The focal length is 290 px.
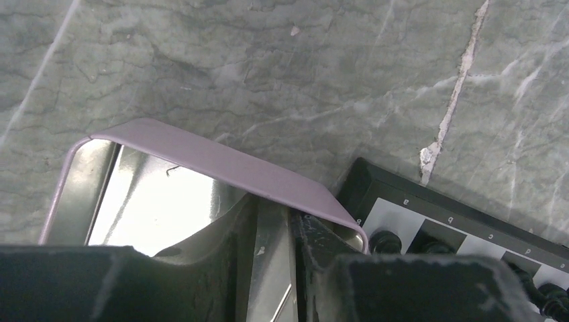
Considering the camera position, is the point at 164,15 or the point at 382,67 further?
the point at 382,67

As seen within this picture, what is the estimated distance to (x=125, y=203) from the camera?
5.72 inches

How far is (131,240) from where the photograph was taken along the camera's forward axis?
0.495 feet

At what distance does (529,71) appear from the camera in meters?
0.163

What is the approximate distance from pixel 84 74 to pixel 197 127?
5.4cm

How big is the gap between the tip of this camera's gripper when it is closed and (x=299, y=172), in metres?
0.021

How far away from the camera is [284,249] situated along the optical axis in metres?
0.166

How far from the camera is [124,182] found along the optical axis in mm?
142

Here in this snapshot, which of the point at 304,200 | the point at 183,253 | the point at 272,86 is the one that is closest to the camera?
the point at 183,253

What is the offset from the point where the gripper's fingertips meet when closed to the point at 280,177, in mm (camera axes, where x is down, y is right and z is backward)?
(-11, 5, 12)

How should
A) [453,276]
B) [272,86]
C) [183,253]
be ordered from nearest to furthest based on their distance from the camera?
[453,276] → [183,253] → [272,86]

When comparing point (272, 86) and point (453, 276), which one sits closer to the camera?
point (453, 276)

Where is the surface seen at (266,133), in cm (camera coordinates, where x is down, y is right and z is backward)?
(-1.5, -0.9, -14.9)

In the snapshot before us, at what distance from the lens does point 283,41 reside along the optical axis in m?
0.139

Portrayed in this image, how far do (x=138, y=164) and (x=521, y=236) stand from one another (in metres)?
0.223

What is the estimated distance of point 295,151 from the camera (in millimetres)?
154

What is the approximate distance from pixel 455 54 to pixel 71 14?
18.6cm

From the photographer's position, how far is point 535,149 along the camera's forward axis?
0.178m

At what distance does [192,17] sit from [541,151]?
0.216 m

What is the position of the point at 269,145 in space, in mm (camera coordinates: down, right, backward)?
(-9, -7, -151)

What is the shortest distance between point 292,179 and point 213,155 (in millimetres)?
41

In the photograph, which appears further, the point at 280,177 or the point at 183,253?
the point at 280,177

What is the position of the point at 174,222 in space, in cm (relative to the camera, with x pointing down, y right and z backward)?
(3.1, -5.7, -15.1)

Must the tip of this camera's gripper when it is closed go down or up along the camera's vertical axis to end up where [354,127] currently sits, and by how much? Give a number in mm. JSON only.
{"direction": "up", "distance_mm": 37}

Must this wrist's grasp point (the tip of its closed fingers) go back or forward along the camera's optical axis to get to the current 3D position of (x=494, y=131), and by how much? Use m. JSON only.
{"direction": "forward", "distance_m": 0.020}

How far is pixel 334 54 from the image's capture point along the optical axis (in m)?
0.144

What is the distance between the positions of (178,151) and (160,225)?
2.31 inches
